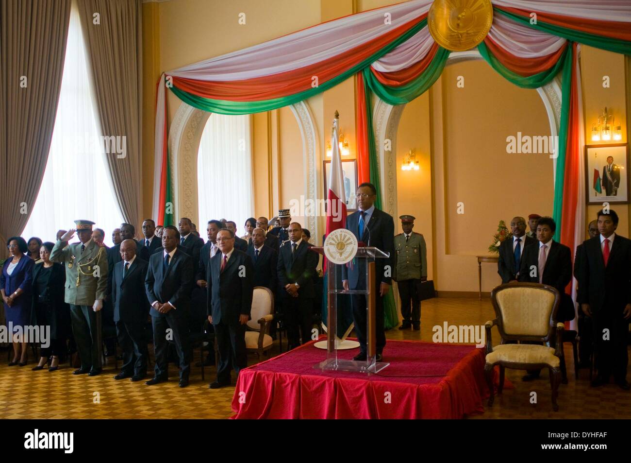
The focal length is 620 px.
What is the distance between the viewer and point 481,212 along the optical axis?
1252 cm

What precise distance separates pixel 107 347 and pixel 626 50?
7219 millimetres

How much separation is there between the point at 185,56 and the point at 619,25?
657 cm

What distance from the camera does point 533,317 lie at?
5578mm

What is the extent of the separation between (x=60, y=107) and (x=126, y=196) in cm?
170

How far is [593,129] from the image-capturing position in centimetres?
760

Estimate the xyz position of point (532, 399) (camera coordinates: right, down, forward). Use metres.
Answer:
(1.87, 1.44, 5.34)

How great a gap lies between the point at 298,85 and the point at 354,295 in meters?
4.88

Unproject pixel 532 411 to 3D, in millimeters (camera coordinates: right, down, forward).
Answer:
(1771, 1465, 5070)

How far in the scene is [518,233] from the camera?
7.34 m

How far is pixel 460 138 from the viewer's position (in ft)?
41.3

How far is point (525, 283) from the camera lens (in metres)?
5.71

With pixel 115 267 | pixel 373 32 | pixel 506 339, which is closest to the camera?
pixel 506 339

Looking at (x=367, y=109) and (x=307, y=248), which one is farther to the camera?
(x=367, y=109)

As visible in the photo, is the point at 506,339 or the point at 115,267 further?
the point at 115,267

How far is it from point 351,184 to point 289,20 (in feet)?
9.22

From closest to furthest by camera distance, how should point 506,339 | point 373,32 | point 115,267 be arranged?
point 506,339
point 115,267
point 373,32

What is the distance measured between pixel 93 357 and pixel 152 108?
16.9ft

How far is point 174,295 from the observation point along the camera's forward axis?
6227mm

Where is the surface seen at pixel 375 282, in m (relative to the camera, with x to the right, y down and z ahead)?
(0.51, 0.44, 5.27)

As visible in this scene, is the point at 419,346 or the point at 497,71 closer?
the point at 419,346

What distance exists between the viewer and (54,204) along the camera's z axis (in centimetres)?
890

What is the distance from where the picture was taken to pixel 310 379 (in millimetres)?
4848
